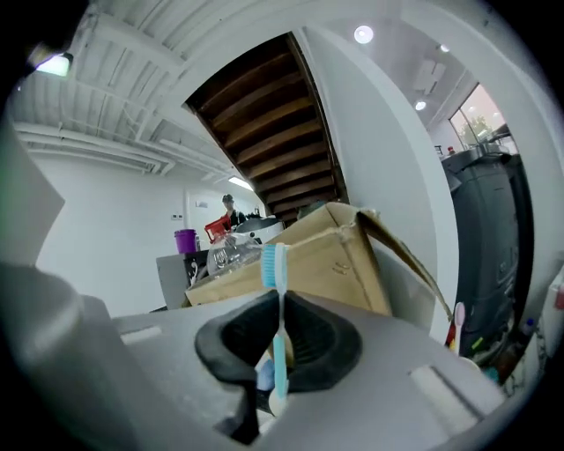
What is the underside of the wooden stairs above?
The cardboard box and other items

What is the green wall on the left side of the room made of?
The wall on the left is white, not green, and its material isn't clear from the photo.

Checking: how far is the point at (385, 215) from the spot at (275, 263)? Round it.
85 cm.

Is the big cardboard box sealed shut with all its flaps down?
No, a flap of the cardboard box is sticking out open.

